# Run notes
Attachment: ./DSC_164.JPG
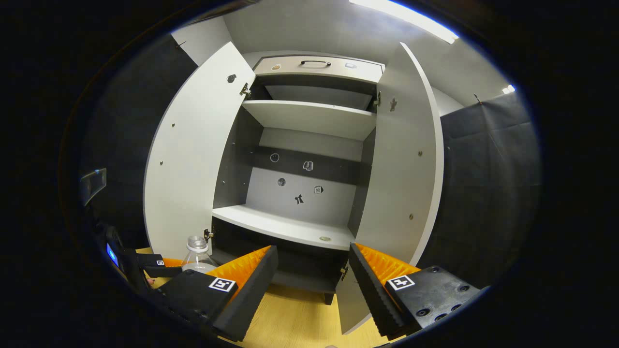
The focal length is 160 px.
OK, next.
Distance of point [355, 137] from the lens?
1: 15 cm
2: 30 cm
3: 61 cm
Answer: 3
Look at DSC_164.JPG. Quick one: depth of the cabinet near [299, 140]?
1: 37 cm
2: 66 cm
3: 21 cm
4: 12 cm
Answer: 2
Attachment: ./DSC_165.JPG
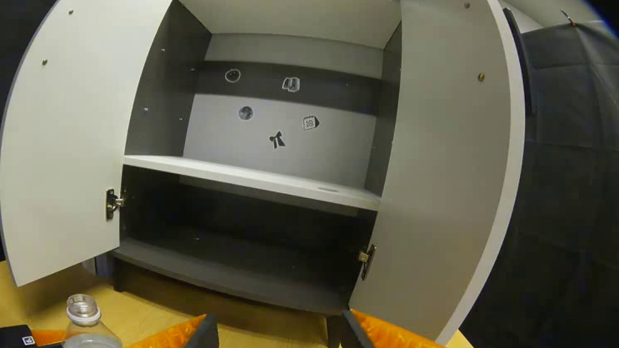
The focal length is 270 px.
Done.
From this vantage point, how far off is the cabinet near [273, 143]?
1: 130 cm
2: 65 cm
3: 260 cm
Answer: 2
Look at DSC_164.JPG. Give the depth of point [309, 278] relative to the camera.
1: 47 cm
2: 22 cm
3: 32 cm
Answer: 1
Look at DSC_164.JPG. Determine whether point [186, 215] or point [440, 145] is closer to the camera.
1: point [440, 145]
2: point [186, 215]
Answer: 1
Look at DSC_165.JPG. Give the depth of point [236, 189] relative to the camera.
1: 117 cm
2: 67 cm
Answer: 2
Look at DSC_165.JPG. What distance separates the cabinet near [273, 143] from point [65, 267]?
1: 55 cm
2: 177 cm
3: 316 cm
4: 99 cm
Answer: 1
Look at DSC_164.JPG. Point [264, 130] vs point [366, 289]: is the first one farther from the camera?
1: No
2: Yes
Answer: 2
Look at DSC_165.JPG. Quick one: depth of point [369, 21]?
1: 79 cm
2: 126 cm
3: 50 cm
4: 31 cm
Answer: 3
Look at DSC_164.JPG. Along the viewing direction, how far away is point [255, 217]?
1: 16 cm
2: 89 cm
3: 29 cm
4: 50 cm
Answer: 4
